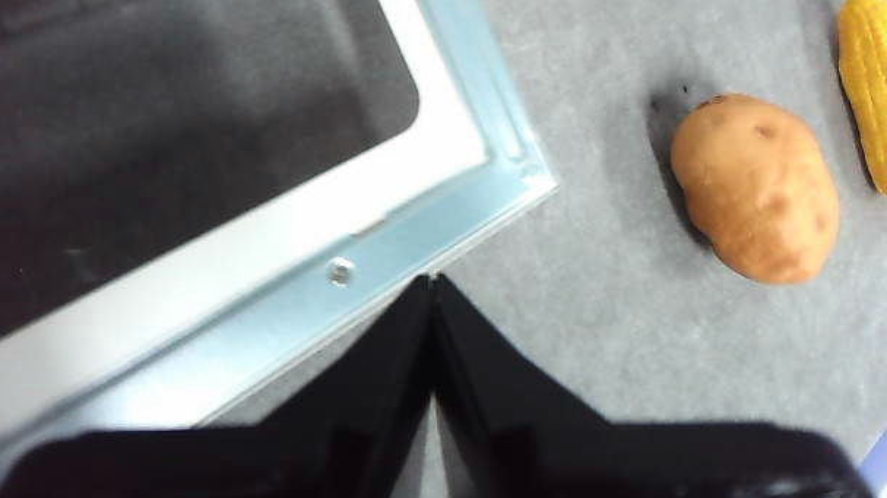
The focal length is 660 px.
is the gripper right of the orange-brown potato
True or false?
False.
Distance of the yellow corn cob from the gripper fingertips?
Around 0.383 meters.
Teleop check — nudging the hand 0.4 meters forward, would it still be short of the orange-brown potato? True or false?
False.
